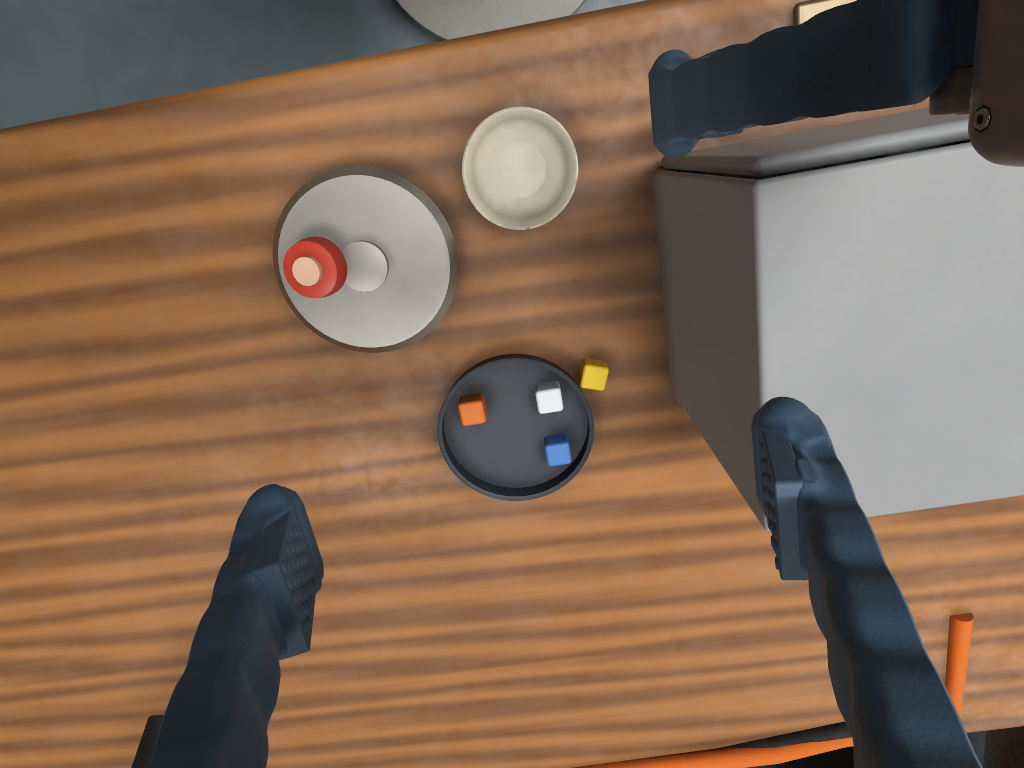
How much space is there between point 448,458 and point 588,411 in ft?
0.550

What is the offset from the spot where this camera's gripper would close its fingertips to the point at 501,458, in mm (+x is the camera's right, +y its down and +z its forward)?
(-17, 57, 545)

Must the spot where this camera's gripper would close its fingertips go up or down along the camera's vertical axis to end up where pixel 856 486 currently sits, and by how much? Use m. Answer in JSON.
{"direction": "down", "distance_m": 0.040}

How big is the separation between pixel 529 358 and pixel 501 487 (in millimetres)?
169

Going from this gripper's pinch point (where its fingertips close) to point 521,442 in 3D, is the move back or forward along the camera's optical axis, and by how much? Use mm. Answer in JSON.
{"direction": "forward", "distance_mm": 537}

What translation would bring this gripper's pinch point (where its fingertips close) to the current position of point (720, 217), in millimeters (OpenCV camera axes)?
(138, -144, 242)

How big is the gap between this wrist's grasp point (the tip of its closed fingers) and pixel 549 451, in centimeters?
51.3

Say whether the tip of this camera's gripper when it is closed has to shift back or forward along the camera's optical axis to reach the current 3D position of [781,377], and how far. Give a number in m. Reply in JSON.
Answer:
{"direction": "forward", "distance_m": 0.215}

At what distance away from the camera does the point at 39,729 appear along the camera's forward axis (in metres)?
0.880

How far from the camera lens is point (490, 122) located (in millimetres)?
566

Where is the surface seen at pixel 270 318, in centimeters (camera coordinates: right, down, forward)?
(-26.3, -7.1, 66.4)

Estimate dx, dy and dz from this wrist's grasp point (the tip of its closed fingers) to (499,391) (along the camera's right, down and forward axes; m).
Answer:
(-0.019, -0.022, 0.515)

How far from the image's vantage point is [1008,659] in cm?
82.8

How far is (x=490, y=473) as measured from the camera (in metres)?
0.726

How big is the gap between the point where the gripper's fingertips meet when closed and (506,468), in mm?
554

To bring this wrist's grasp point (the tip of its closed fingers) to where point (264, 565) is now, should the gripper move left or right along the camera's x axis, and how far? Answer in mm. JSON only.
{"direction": "left", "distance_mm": 60}

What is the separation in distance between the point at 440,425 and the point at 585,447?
16.7 centimetres

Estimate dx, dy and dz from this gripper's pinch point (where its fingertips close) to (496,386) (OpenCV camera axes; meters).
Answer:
(-0.022, -0.028, 0.513)

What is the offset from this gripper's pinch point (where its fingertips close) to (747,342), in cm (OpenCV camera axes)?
(15.1, -5.8, 22.8)

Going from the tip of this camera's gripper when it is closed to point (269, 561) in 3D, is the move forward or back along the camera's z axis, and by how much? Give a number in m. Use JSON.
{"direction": "back", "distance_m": 0.035}
